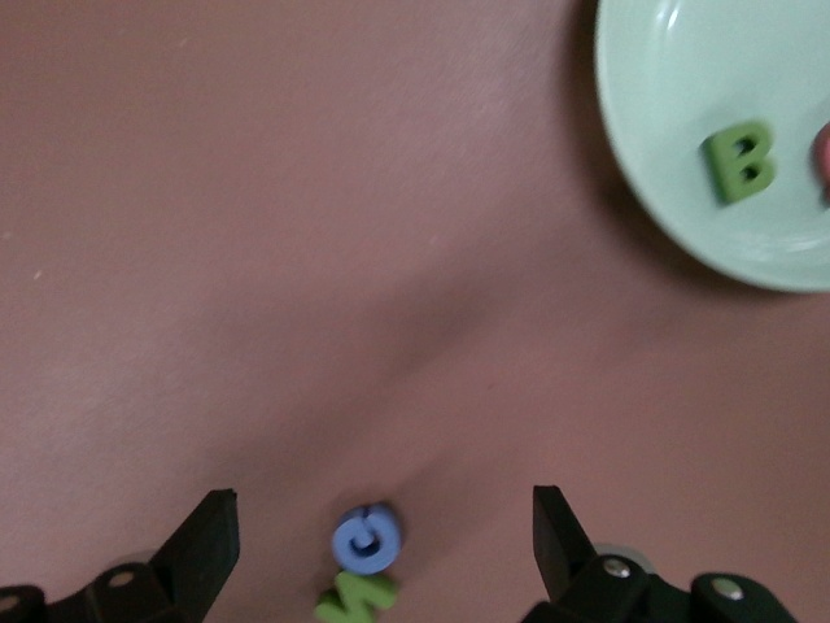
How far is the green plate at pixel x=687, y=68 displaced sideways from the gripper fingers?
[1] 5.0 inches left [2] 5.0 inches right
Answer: [2]
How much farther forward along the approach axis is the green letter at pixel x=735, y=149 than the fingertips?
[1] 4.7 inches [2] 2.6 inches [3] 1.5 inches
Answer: [2]
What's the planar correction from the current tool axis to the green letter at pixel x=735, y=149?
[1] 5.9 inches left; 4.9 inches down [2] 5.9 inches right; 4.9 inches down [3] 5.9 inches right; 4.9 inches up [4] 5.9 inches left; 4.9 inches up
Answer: [3]
